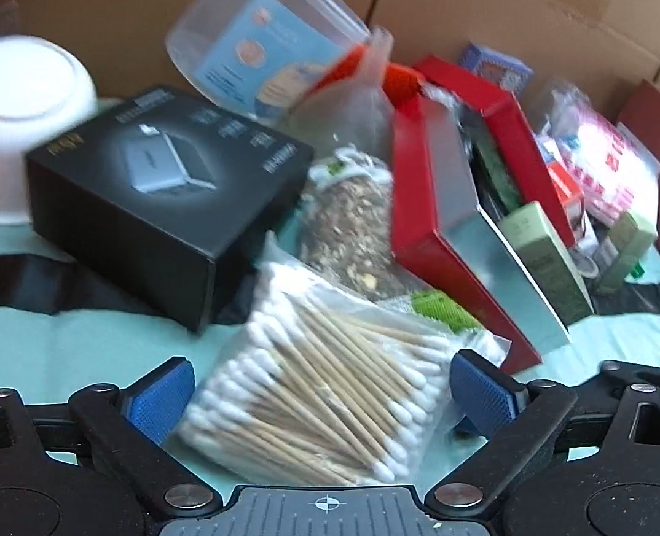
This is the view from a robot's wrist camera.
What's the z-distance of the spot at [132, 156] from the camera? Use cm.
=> 17.3
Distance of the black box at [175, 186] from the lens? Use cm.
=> 16.9
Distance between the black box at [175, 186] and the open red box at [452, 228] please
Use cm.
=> 10.5
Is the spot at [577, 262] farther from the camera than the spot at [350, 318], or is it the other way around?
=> spot at [577, 262]
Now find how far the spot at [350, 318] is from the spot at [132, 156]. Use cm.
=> 11.0
